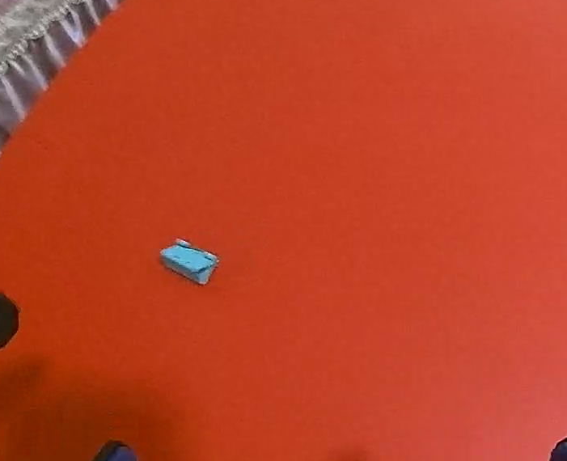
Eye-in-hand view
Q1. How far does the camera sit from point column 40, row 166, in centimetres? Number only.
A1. 32.5

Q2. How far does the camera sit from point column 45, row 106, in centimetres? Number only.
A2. 36.6

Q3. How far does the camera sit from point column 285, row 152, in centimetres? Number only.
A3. 28.2

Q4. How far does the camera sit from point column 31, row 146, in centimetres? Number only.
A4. 34.1

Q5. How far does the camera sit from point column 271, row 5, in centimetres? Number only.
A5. 37.7

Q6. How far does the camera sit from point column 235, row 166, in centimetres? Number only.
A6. 28.3

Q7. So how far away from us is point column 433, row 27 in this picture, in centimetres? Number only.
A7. 32.8

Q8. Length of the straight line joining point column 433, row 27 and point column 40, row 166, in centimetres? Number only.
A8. 29.4

